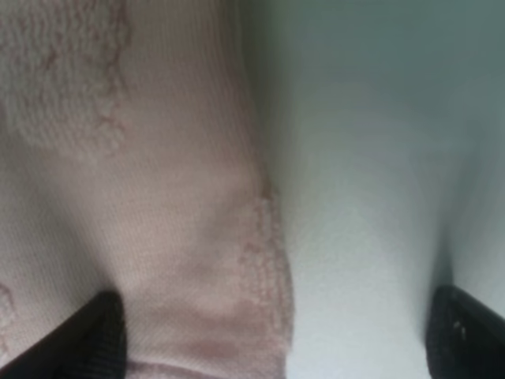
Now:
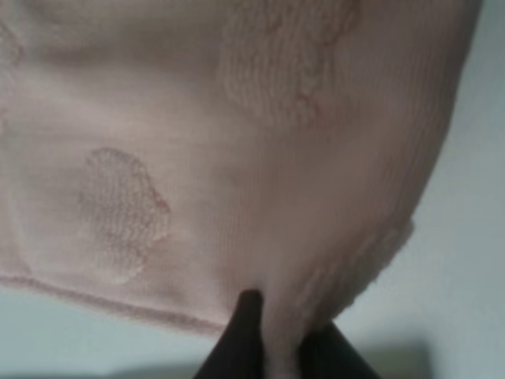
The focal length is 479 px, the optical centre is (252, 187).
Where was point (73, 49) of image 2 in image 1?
out of view
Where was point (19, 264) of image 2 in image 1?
out of view
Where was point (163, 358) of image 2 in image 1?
out of view
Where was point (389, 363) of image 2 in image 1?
out of view
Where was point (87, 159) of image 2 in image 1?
out of view
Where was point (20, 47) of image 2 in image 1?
out of view
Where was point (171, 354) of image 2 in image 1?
out of view
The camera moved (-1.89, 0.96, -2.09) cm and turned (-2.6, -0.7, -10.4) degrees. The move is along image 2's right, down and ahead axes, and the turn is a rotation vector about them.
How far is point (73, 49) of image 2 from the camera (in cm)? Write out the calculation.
Same point in image 1: out of view, so can't triangulate
Estimated depth ~ 13.1 cm
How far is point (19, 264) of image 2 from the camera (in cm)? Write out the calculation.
Same point in image 1: out of view, so can't triangulate
Estimated depth ~ 15.6 cm
